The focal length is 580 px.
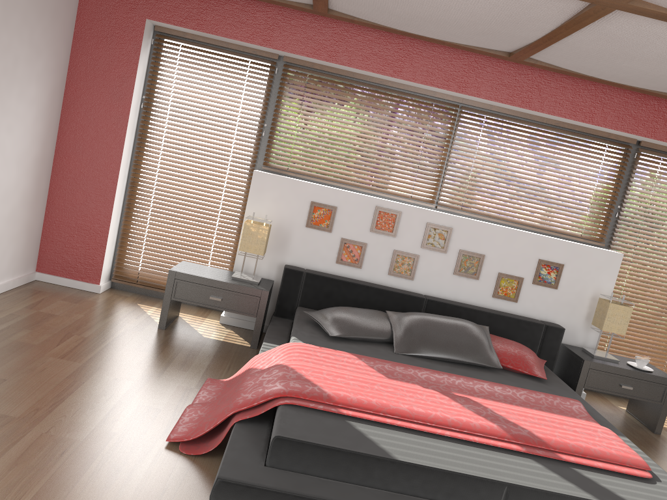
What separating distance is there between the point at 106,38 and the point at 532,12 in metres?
2.99

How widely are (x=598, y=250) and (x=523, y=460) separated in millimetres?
2493

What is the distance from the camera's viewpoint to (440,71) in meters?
4.33

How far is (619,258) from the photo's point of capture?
14.6ft

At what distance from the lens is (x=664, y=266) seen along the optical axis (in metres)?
4.76

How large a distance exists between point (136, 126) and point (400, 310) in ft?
8.20

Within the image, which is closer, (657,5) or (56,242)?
(657,5)

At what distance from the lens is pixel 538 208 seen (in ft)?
15.3

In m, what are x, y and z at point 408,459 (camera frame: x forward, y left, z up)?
(2.22, -0.29, -0.81)

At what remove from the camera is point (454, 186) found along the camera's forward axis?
184 inches

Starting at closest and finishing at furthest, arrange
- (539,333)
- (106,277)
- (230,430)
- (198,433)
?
(198,433) < (230,430) < (539,333) < (106,277)

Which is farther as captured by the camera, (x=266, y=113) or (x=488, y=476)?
(x=266, y=113)

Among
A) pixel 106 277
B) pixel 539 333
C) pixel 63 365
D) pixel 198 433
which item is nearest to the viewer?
pixel 198 433

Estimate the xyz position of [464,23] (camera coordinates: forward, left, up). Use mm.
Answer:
(3355, -759, 1319)

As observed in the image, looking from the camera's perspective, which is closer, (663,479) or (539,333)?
(663,479)

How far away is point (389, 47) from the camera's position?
4294 mm

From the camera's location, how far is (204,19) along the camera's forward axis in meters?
4.25

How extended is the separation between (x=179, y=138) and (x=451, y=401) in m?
2.96

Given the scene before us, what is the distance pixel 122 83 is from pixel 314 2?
1579mm

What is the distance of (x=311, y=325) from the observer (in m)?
3.79

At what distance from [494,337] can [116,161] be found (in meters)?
3.06

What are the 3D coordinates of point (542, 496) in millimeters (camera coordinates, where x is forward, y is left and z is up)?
(2224, -806, -949)

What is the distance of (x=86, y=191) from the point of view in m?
4.40
